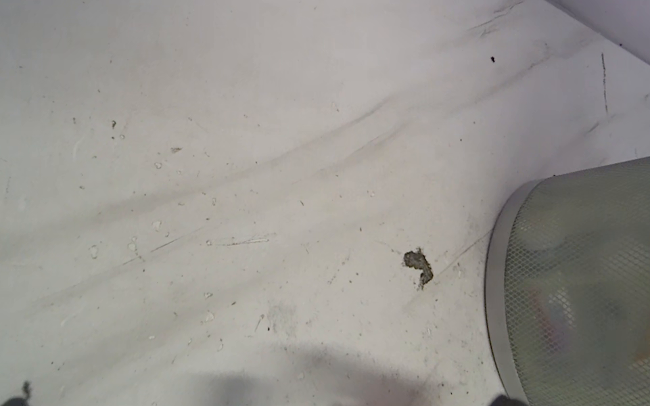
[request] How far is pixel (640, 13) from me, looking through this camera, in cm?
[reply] 56.4
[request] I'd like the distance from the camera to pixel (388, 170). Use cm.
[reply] 33.6
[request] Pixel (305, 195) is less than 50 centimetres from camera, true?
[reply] Yep.
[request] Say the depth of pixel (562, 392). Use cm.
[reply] 35.4
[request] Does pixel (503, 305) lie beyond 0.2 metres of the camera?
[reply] Yep.
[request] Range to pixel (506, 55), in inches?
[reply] 17.4
